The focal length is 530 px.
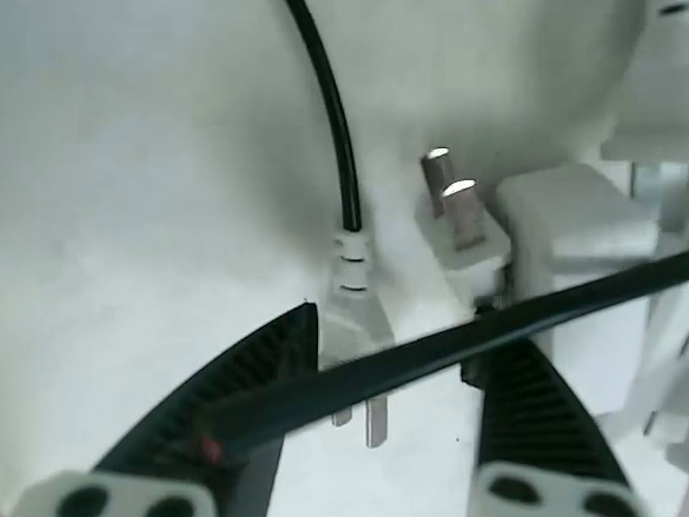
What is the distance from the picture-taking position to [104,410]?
0.15 metres

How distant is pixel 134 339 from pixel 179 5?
0.08 m

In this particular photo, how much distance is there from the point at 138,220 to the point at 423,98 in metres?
0.07

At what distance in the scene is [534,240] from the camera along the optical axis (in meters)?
0.10

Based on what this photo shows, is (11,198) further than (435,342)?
Yes

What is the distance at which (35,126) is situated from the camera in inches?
4.47

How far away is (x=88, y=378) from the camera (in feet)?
0.48

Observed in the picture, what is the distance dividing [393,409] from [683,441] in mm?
68

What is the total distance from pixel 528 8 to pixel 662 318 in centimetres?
6.9

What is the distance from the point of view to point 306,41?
10.3 cm

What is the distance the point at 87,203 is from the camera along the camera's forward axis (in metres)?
0.12

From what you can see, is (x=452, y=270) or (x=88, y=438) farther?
(x=88, y=438)

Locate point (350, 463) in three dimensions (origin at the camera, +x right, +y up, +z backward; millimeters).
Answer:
(2, -61, -160)

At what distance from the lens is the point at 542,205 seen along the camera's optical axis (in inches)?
4.10

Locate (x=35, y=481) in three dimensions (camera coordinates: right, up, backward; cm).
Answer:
(-9.6, -6.9, -16.6)

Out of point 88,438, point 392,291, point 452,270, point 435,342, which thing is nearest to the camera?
point 435,342

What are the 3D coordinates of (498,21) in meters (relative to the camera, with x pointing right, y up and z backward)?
(0.029, 0.045, -0.102)

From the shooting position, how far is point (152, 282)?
13.1cm

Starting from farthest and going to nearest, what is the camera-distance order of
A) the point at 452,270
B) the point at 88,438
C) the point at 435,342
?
the point at 88,438
the point at 452,270
the point at 435,342

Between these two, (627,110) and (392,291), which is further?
(392,291)

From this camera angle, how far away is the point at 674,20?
0.303 feet

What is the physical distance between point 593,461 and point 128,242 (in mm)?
105

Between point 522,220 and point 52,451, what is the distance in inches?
5.86
